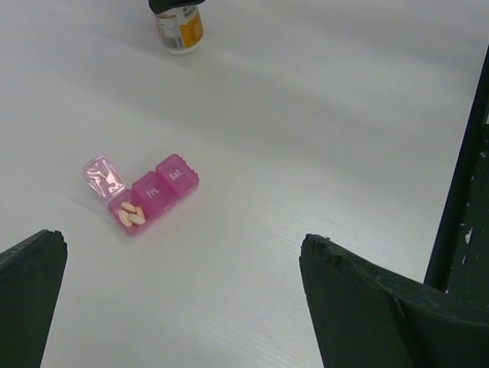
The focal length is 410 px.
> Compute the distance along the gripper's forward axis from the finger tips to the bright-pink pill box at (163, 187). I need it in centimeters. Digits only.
16.7
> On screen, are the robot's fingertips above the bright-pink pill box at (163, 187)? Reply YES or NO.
NO.
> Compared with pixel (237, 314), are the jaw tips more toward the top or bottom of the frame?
Top.
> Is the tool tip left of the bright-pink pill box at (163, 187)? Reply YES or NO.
NO.
